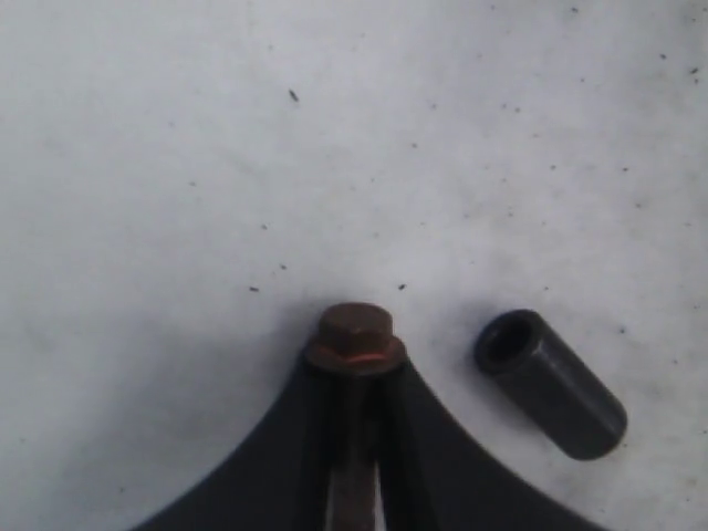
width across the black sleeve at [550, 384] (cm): 1.7
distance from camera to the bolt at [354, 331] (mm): 96
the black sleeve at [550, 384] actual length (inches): 1.4
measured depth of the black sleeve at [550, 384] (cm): 11.0
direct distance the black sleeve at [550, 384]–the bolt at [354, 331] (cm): 4.3
